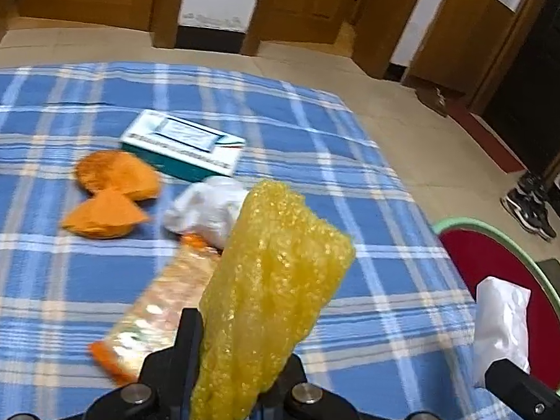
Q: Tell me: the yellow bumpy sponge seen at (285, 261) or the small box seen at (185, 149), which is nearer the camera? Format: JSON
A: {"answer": "yellow bumpy sponge"}
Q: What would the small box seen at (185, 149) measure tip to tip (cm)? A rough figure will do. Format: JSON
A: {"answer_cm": 9}
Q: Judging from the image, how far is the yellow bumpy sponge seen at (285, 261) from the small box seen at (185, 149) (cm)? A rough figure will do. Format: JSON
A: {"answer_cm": 22}
